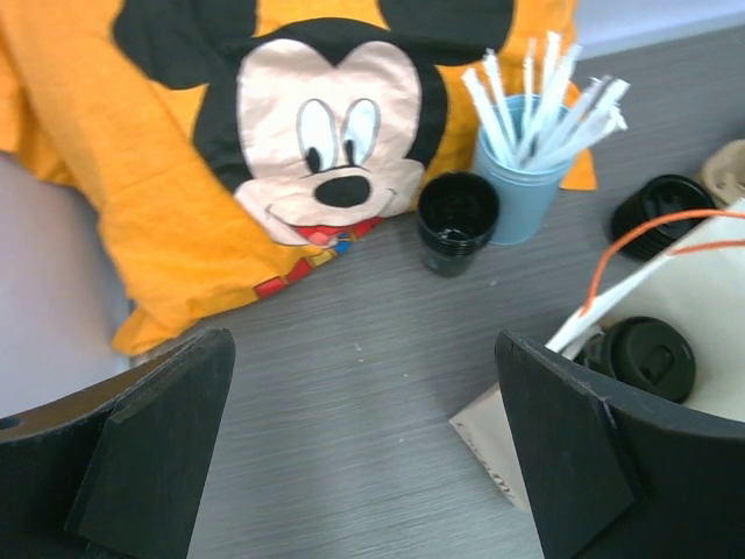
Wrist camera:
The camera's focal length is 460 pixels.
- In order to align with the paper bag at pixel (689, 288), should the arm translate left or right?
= right
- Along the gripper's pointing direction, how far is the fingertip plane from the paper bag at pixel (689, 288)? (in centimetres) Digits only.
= 15.1
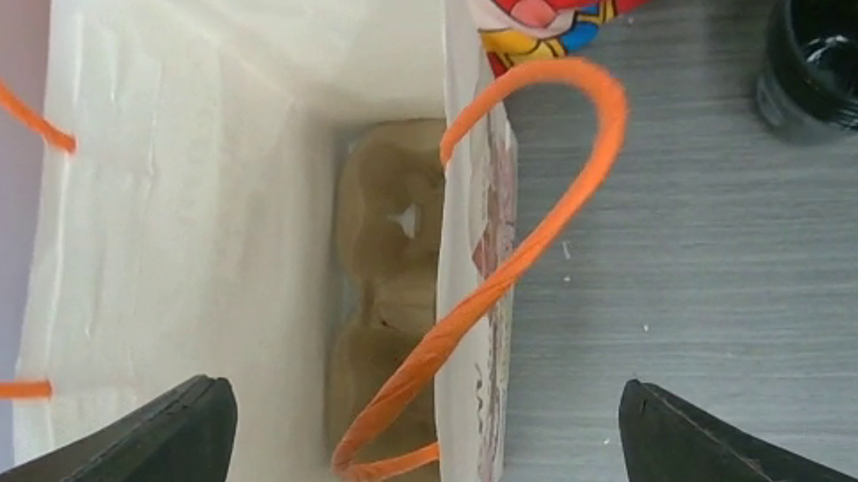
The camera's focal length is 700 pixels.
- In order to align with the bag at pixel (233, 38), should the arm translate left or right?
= left
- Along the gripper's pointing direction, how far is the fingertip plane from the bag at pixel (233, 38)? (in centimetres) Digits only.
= 16.9
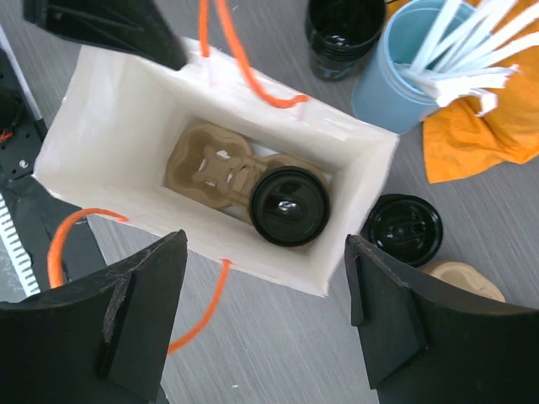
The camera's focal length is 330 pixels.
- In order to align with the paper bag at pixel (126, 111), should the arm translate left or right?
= left
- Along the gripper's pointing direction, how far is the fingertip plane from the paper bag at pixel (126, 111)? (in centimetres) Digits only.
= 15.8
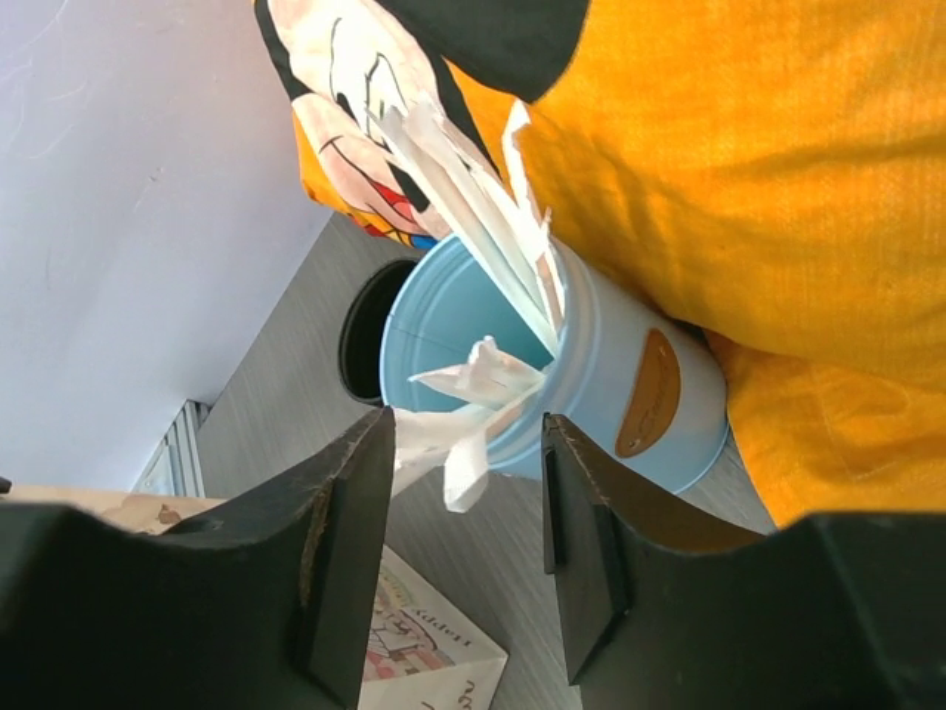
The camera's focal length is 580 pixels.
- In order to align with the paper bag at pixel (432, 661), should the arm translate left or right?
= left
